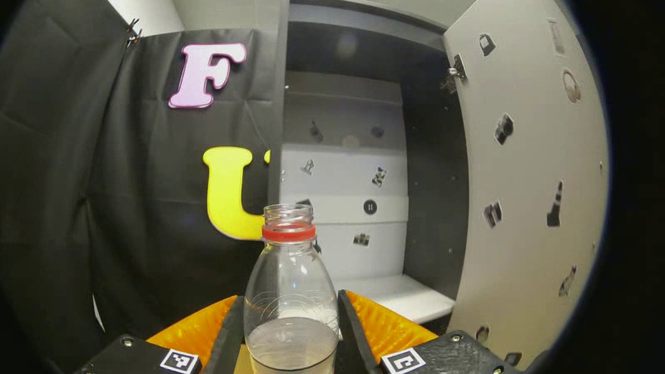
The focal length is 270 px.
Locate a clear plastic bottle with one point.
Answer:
[292,330]

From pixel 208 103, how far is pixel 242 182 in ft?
1.185

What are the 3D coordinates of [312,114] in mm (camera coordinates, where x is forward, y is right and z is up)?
(665, -49, 215)

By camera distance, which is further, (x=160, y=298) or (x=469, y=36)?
(x=160, y=298)

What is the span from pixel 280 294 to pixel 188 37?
1260mm

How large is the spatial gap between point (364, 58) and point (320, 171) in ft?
1.091

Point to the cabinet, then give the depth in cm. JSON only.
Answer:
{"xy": [360, 180], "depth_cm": 66.9}

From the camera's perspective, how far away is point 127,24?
779 mm

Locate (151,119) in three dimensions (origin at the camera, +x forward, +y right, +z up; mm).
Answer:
(764, -650, 273)

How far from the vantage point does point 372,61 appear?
0.568 m

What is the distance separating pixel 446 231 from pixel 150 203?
0.843 meters

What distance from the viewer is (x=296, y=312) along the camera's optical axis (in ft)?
0.393

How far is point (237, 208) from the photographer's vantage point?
0.744 m

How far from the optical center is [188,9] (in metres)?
1.805

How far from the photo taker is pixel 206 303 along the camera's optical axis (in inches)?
27.59

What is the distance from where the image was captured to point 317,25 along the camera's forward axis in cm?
40.8

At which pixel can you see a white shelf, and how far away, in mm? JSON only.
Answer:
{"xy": [401, 297], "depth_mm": 504}

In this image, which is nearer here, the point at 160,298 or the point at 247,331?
the point at 247,331

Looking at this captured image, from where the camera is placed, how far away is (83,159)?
0.666 m

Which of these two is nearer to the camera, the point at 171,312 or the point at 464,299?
the point at 464,299
